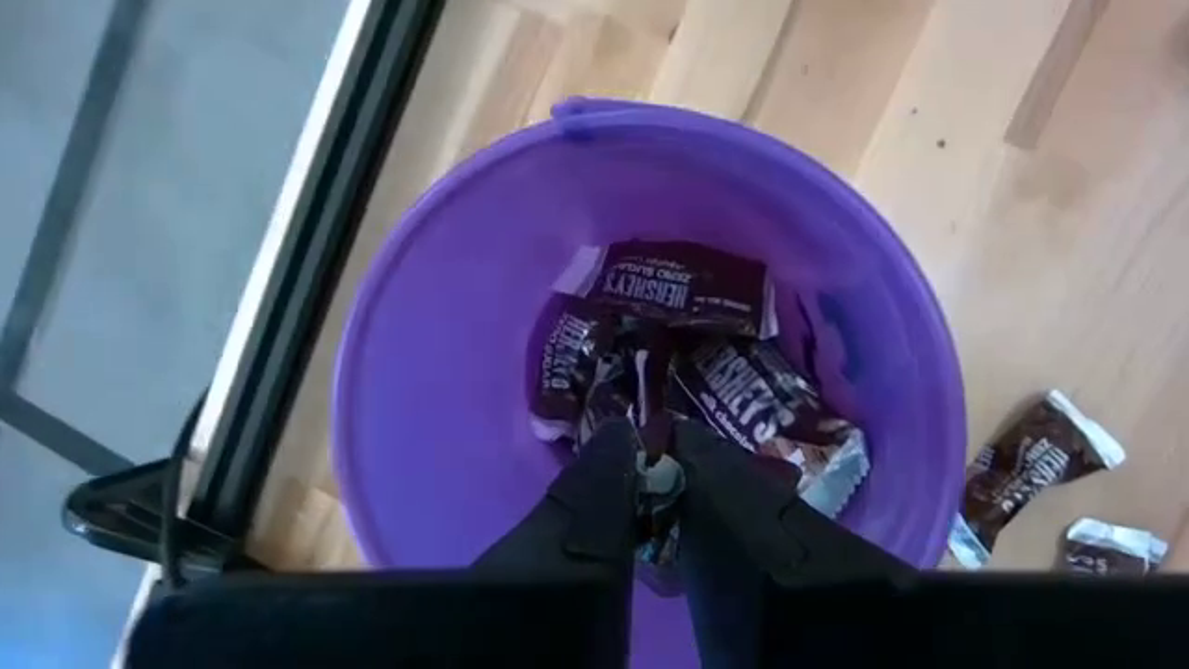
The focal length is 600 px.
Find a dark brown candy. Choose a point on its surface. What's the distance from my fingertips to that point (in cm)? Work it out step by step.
Where the fingertips would meet: pixel (655, 445), depth ≈ 11.0 cm
Dark brown candy: pixel (679, 285), depth ≈ 20.2 cm
Forward = object depth − fingertip depth = 20.2 − 11.0 = 9.2 cm
Right of the fingertips ≈ 1.7 cm
Down from the fingertips ≈ -3.7 cm
Straight-line distance = √(forward² + right² + down²) = √(9.2² + 1.7² + (-3.7)²) = 10.1 cm
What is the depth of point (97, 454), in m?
1.300
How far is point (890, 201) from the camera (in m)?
0.233
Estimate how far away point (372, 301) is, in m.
0.146
